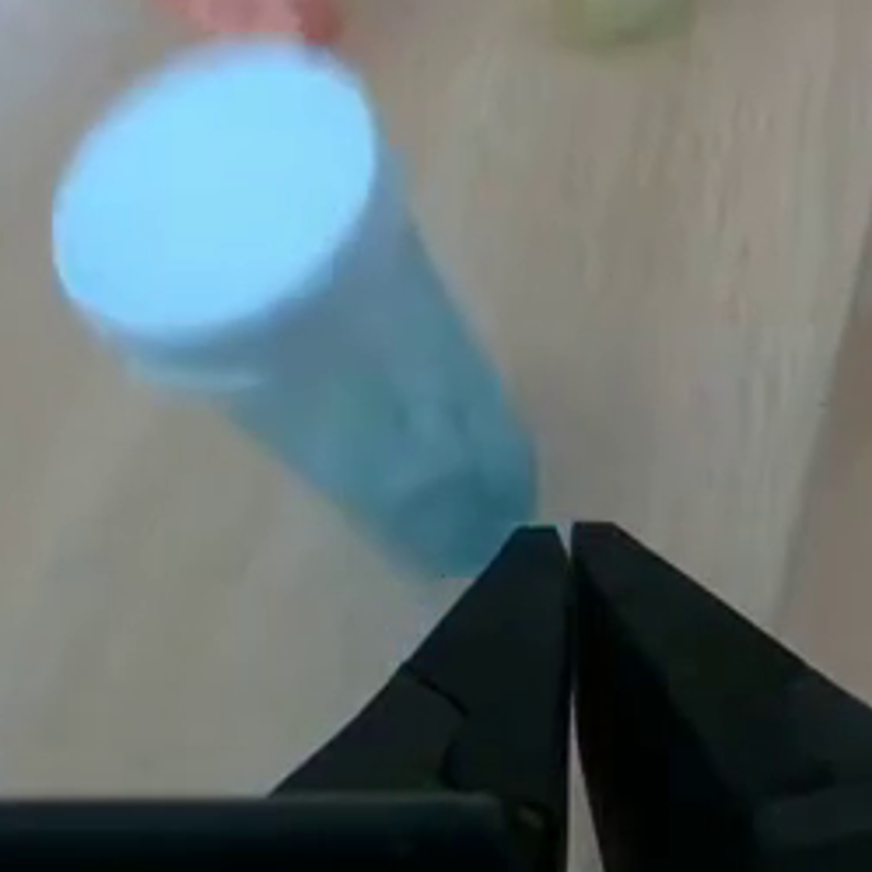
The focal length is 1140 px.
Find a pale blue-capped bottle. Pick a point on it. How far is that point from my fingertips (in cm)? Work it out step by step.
Where the fingertips would meet: at (561, 579), depth ≈ 11.0 cm
Pale blue-capped bottle: at (246, 267), depth ≈ 7.8 cm
Forward = object depth - fingertip depth = 7.8 - 11.0 = -3.2 cm
Right of the fingertips ≈ -2.4 cm
Down from the fingertips ≈ -2.7 cm
Straight-line distance = sqrt(forward^2 + right^2 + down^2) = sqrt((-3.2)^2 + (-2.4)^2 + (-2.7)^2) = 4.8 cm
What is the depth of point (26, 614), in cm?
14.3
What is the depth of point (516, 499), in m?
0.124
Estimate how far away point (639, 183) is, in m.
0.148
